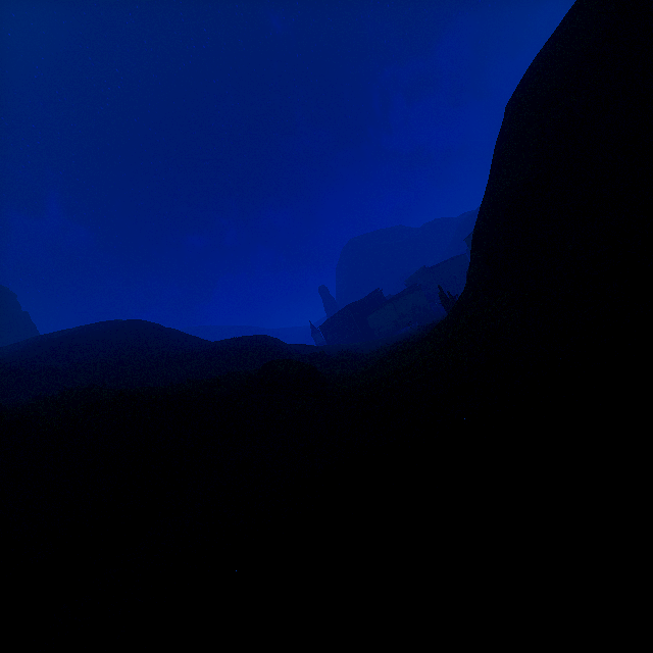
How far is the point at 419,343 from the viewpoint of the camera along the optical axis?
21.5 m

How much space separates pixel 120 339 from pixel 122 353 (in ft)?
21.9

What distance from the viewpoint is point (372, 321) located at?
7538 cm

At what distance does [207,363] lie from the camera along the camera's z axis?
36250 mm

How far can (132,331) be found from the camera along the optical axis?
1880 inches

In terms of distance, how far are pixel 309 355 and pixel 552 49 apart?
103ft

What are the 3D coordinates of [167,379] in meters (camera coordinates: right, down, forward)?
(-15.55, 5.15, 32.00)

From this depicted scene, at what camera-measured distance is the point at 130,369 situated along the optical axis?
33.3 meters

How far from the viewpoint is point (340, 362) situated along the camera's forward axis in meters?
33.3

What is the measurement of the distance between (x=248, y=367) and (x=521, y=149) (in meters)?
29.2

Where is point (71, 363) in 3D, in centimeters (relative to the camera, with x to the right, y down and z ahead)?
(-2780, 407, 3566)

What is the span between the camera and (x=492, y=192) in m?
17.3

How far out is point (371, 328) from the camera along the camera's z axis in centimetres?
7638

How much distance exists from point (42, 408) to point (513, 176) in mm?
25887

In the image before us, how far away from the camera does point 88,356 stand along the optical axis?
39781 mm

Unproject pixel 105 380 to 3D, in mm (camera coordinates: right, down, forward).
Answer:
(-20551, 4983, 30375)
